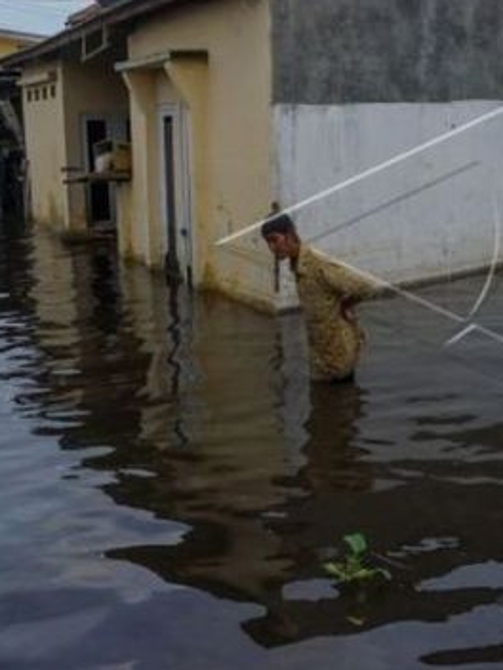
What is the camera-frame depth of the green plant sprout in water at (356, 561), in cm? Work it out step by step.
Edges: (322, 567), (387, 567)
Real span parallel to the image plane ≈ 29.6 cm
Span in pixels = 387 - 322 = 65 px
Focal length ≈ 1050 px
Depth = focal length · real span / span in pixels = 1050 · 29.6 / 65 = 478.2 cm
